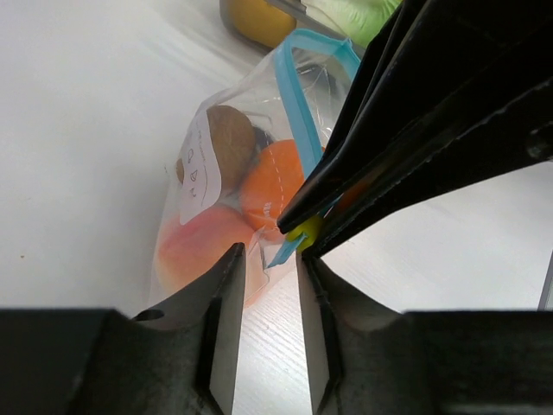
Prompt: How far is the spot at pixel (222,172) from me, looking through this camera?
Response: The spot at pixel (222,172) sits 7.8 inches from the camera.

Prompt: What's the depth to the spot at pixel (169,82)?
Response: In camera coordinates, the spot at pixel (169,82) has a depth of 13.8 inches.

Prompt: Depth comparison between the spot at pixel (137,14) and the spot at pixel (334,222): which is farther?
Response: Comparing how far the spot at pixel (137,14) and the spot at pixel (334,222) are from the camera, the farther is the spot at pixel (137,14).

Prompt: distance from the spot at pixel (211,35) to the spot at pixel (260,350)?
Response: The spot at pixel (211,35) and the spot at pixel (260,350) are 13.6 inches apart.

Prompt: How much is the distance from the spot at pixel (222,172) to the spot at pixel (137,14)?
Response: The spot at pixel (222,172) and the spot at pixel (137,14) sit about 11.5 inches from each other.

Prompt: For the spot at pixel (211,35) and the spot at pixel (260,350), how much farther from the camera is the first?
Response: Along the optical axis, the spot at pixel (211,35) is offset behind the spot at pixel (260,350) by 4.5 inches.

